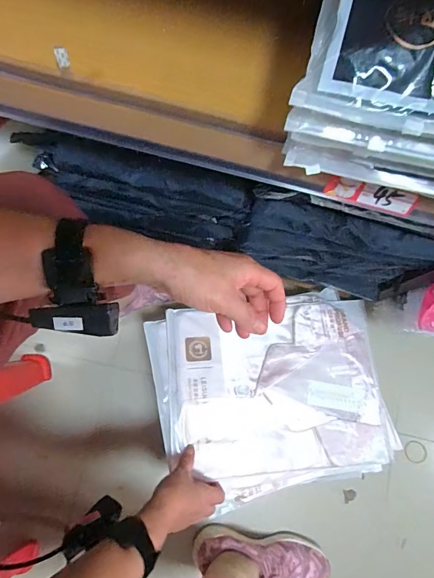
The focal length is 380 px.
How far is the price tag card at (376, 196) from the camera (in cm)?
37.5
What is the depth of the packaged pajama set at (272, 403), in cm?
63.3
